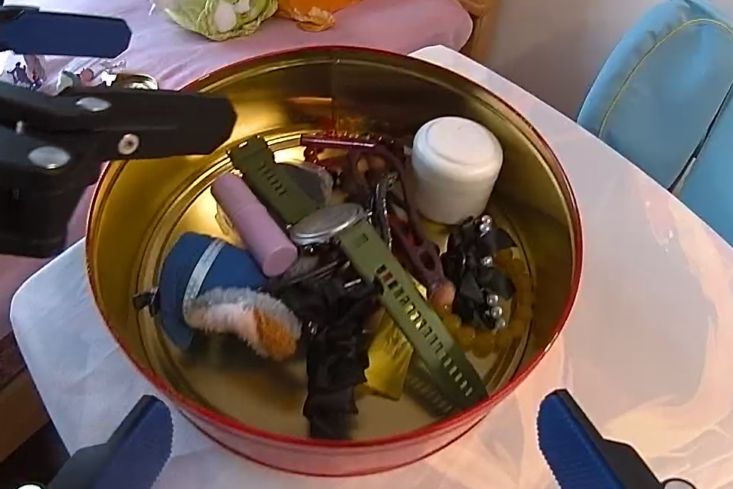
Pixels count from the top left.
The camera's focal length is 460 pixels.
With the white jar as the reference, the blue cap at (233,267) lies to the left in the picture.
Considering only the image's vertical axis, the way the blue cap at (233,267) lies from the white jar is down.
